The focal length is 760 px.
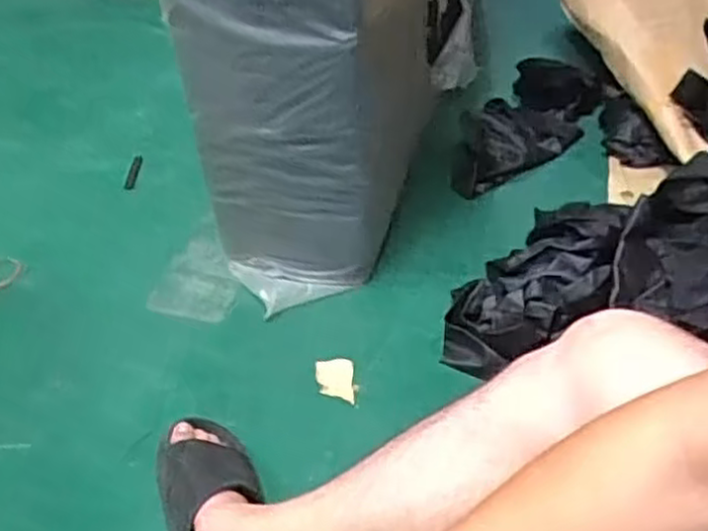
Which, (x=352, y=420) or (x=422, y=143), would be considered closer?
(x=352, y=420)

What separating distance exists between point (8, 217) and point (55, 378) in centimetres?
35.9

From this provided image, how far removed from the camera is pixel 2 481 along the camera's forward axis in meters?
0.978

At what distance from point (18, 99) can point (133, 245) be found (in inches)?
20.19

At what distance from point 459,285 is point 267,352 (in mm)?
310

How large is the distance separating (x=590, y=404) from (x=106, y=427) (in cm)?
72.5

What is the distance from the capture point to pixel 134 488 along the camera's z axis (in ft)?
3.114

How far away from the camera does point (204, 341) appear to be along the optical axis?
112.9cm

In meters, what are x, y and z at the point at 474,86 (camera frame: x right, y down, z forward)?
(0.203, -0.303, 1.286)

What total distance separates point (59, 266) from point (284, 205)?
1.289ft

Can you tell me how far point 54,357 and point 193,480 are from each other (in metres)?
0.369

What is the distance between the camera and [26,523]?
0.941m

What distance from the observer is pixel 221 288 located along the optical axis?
119.9 cm

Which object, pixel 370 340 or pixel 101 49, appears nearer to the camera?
pixel 370 340

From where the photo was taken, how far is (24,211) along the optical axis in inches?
50.44

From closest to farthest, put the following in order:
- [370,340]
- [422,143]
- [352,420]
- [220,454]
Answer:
1. [220,454]
2. [352,420]
3. [370,340]
4. [422,143]

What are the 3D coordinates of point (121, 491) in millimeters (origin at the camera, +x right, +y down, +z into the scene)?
(-296, 288, 955)

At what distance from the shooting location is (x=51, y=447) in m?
1.025

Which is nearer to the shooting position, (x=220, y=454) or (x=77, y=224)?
(x=220, y=454)

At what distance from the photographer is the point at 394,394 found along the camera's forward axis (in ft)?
3.473

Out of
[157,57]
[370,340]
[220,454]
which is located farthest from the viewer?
[157,57]

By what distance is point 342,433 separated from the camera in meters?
1.006

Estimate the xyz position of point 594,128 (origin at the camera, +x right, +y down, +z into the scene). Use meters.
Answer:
(0.408, -0.233, 1.292)
